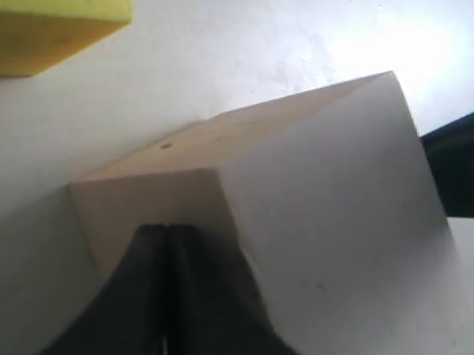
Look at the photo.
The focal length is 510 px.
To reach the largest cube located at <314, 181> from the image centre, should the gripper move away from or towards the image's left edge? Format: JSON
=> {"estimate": "away from"}
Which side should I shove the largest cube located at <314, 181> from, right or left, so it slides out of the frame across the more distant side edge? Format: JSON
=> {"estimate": "right"}
